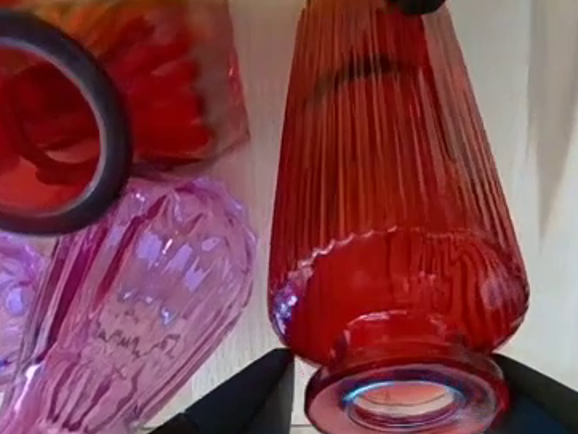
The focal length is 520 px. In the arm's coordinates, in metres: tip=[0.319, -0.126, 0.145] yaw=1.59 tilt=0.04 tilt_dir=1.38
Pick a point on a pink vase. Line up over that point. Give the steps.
Pink vase: at (159, 287)
Spot straight below the gripper: (393, 371)
Error right in the picture: about -0.067 m
Error up in the picture: about -0.004 m
Picture right, in the arm's axes = (cos(yaw), sin(yaw)) = (cos(1.59), sin(1.59)) = (-0.019, 1.000)
Picture up, in the arm's axes = (-sin(yaw), cos(yaw)) = (-1.000, -0.019)
Move = error right * picture right + error up * picture up = -0.067 * (-0.019, 1.000) + (-0.004) * (-1.000, -0.019) = (0.005, -0.067) m
Goal = tip + move = (0.319, -0.126) + (0.005, -0.067) = (0.324, -0.193) m
Length of the move = sqrt(0.005^2 + (-0.067)^2) = 0.067 m
Already lined up (within 0.02 m)? 0.067 >= 0.02, so no
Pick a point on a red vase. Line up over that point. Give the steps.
Red vase: at (397, 282)
Spot straight below the gripper: (393, 371)
Error right in the picture: about -0.003 m
Error up in the picture: about 0.026 m
Picture right, in the arm's axes = (cos(yaw), sin(yaw)) = (cos(1.59), sin(1.59)) = (-0.019, 1.000)
Picture up, in the arm's axes = (-sin(yaw), cos(yaw)) = (-1.000, -0.019)
Move = error right * picture right + error up * picture up = -0.003 * (-0.019, 1.000) + 0.026 * (-1.000, -0.019) = (-0.026, -0.003) m
Goal = tip + move = (0.319, -0.126) + (-0.026, -0.003) = (0.293, -0.129) m
Length of the move = sqrt((-0.026)^2 + (-0.003)^2) = 0.026 m
Already lined up (within 0.02 m)? 0.026 >= 0.02, so no
